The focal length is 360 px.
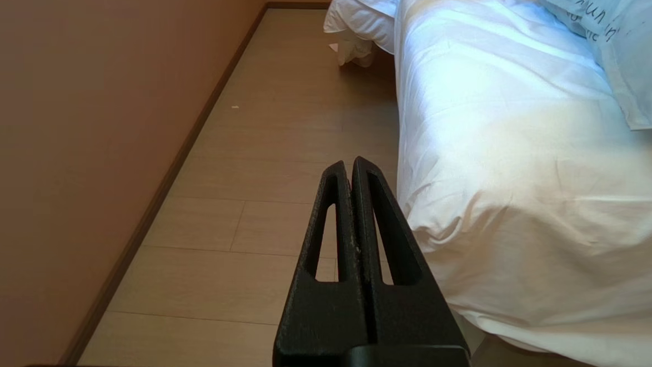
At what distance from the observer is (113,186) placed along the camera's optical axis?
0.896m

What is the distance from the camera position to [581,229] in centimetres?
40.9

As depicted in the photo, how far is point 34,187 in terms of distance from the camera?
664 millimetres

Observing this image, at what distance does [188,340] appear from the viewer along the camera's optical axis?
0.828 meters

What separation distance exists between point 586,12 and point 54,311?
1.106m

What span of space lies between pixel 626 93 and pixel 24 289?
0.972 metres

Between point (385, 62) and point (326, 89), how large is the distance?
390mm

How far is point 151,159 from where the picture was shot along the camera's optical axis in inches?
42.23

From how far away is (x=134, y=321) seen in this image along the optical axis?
858 mm

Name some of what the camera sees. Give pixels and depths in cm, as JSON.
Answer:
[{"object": "bed", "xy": [517, 150], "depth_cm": 42.9}, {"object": "pillow", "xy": [633, 54], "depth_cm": 41.9}]

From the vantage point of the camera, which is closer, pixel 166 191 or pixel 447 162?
pixel 447 162

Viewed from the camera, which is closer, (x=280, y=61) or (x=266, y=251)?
(x=266, y=251)

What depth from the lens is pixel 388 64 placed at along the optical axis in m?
1.821

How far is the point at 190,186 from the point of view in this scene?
1.192 m

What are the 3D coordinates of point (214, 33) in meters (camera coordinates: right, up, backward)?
(-0.477, 0.639, -1.525)

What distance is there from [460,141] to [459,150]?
0.052 feet

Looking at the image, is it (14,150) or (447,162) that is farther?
(14,150)

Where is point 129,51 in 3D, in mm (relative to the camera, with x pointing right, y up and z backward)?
(-525, 351, -947)
